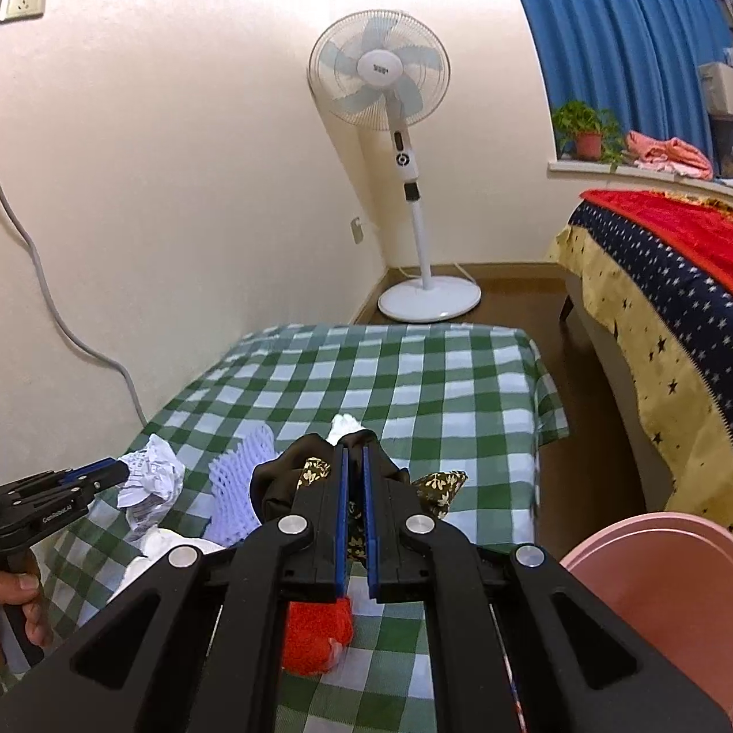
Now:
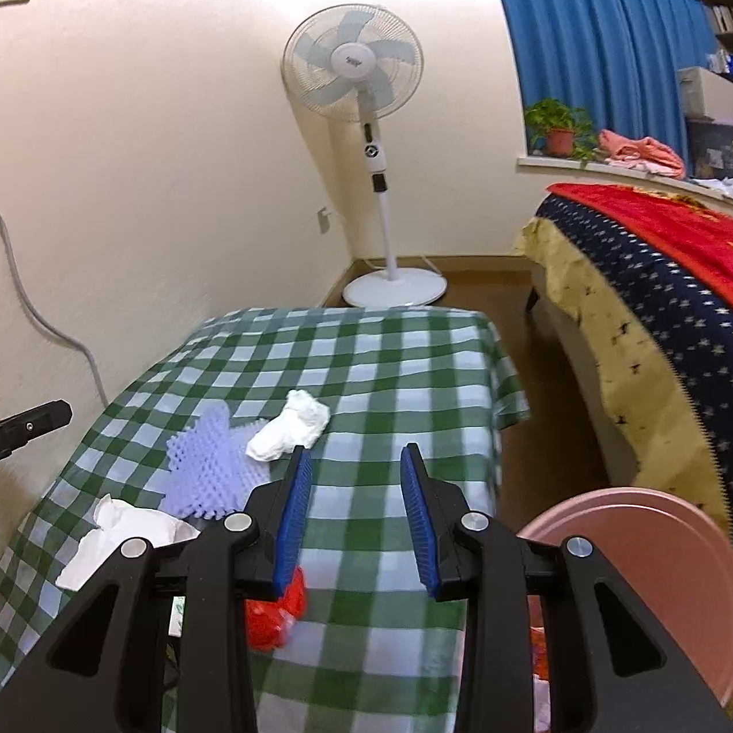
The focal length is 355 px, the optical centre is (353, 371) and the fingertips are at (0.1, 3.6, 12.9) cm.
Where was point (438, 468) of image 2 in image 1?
[481, 497]
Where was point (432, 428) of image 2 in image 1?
[477, 454]
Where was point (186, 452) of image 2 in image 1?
[230, 476]
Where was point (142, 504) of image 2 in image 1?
[187, 529]
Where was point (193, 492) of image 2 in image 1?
[239, 518]
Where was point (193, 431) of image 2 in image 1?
[236, 455]
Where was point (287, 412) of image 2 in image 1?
[333, 438]
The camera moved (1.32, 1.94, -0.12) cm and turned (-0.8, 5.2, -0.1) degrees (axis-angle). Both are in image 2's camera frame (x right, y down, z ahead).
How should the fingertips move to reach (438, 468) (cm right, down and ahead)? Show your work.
Match in image 1: (481, 497)
Lens distortion: too large to triangulate
Depth ≈ 26.5 cm
Right of the camera ≈ 6.6 cm
Down from the camera ≈ 7.7 cm
From the fingertips = (right, down, depth) - fingertips = (6.6, 7.7, 26.5) - (0.1, 3.6, 12.9) = (6.5, 4.1, 13.6) cm
Between the fingers? no
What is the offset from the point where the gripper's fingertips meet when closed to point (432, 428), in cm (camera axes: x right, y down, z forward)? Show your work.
Match in image 1: (477, 454)
Lens distortion: too large to triangulate
Depth ≈ 30.4 cm
Right of the camera ≈ 6.9 cm
Down from the camera ≈ 5.0 cm
From the fingertips = (right, down, depth) - fingertips = (6.9, 5.0, 30.4) - (0.1, 3.6, 12.9) = (6.8, 1.4, 17.5) cm
Between the fingers? no
